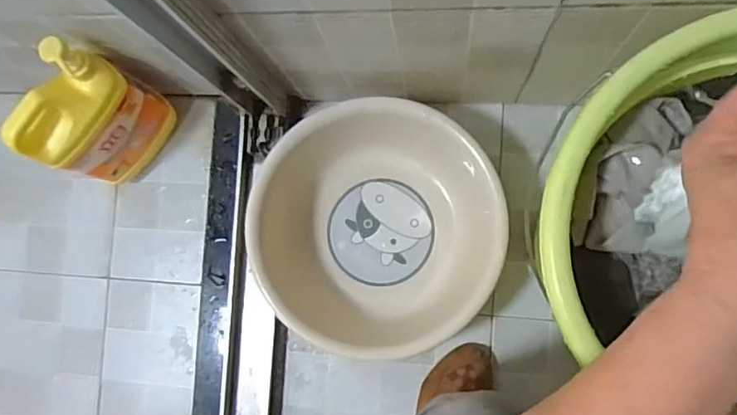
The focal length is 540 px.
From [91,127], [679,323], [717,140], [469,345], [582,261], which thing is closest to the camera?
[679,323]

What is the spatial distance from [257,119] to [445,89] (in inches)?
10.33

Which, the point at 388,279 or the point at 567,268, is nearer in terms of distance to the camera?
the point at 567,268

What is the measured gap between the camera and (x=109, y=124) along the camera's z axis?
67.8cm

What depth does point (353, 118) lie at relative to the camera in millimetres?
706

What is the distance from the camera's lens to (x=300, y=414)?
0.77 m

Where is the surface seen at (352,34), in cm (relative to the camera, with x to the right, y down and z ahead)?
(-1.8, -18.1, 57.3)

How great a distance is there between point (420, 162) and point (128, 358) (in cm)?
52.1

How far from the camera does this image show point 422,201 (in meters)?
0.77

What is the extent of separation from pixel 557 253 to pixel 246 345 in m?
0.47

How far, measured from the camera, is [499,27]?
0.54 metres

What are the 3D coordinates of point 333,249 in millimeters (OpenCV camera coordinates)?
(-51, 61, 772)

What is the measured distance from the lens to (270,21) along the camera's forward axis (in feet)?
1.82

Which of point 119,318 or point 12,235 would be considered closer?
point 119,318

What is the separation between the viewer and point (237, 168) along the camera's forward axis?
774 millimetres

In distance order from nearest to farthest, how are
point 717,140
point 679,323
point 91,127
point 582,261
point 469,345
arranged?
point 679,323
point 717,140
point 582,261
point 91,127
point 469,345

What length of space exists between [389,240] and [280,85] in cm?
26.1

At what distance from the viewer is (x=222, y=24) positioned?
1.781ft

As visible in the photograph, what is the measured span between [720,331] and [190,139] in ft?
2.35

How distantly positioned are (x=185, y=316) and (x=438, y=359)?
14.54 inches

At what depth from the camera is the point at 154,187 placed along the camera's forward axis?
79.1 centimetres

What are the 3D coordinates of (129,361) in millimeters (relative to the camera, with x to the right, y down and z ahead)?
(-359, 231, 784)

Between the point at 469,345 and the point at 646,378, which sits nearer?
the point at 646,378
